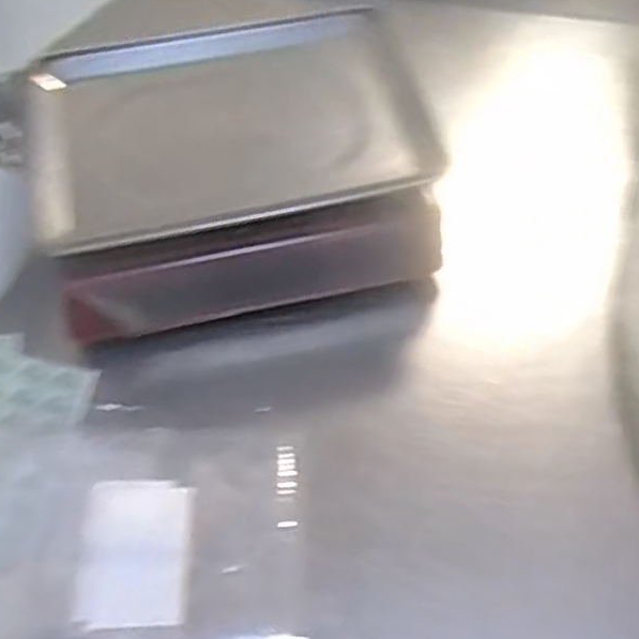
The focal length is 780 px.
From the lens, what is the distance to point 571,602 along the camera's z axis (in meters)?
0.541

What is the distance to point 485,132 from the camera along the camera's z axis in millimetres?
901

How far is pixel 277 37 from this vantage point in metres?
0.691

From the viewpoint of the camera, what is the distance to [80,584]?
532 mm

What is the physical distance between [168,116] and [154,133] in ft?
0.070

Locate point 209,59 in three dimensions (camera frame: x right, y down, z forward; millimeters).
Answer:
(-96, -226, 681)

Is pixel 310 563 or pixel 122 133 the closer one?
pixel 310 563

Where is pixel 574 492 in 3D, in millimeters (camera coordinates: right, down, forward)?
(187, 127, 571)

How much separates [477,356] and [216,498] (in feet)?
0.794

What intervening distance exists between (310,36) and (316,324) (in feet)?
0.838

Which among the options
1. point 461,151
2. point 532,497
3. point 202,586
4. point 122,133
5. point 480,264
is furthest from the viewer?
point 461,151

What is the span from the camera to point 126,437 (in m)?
0.598

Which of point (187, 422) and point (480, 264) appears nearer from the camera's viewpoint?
point (187, 422)

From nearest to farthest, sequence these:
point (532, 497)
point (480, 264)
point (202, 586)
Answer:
point (202, 586) → point (532, 497) → point (480, 264)

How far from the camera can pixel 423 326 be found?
26.25 inches

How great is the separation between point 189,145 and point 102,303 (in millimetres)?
149

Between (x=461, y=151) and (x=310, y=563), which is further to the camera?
(x=461, y=151)

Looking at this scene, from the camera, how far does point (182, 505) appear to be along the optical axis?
1.825ft

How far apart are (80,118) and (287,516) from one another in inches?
14.07

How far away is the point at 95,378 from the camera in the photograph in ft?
2.049

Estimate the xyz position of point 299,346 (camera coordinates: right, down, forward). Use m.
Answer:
(-0.017, 0.023, 0.665)

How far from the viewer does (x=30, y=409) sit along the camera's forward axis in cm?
61.3

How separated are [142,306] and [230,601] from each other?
0.238m
